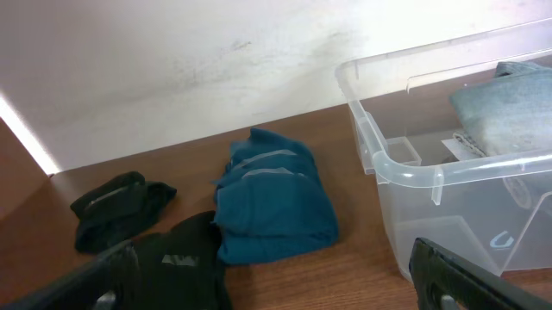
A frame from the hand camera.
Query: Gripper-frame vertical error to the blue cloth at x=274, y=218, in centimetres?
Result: 10.4 down
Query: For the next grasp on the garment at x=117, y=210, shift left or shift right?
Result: left
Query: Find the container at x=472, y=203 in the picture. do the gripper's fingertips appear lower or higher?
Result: lower
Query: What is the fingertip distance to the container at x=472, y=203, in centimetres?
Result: 15.3
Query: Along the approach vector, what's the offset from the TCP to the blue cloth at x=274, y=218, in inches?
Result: 5.9
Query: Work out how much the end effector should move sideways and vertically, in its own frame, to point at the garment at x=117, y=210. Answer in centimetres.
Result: 22.3 left; 16.8 down
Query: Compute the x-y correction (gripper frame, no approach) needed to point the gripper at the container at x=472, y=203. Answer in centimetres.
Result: 12.7 right; 3.5 down
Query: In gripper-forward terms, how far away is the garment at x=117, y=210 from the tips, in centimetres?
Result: 24.4
